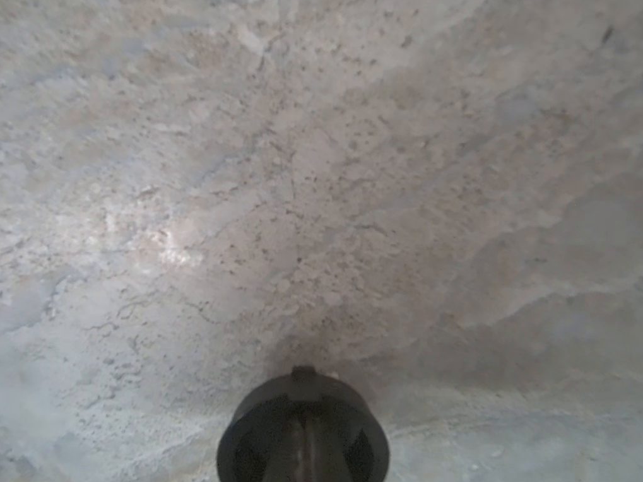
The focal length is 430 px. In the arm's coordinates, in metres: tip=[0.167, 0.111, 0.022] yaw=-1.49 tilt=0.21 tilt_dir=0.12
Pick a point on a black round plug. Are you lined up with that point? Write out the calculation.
Black round plug: pixel (241, 450)
Going straight down, the gripper lands at: (306, 399)
Error right in the image ≈ -0.016 m
Error up in the image ≈ -0.007 m
Image right, in the arm's axes = (cos(yaw), sin(yaw)) = (cos(-1.49), sin(-1.49)) = (0.081, -0.997)
Image up, in the arm's axes = (-sin(yaw), cos(yaw)) = (0.997, 0.081)
Move = error right * image right + error up * image up = -0.016 * (0.081, -0.997) + (-0.007) * (0.997, 0.081) = (-0.008, 0.015) m
New position = tip + move = (0.167, 0.111) + (-0.008, 0.015) = (0.159, 0.126) m
Length of the move = sqrt((-0.008)^2 + 0.015^2) = 0.017 m
Lined up (within 0.02 m)? 0.017 < 0.02, so yes
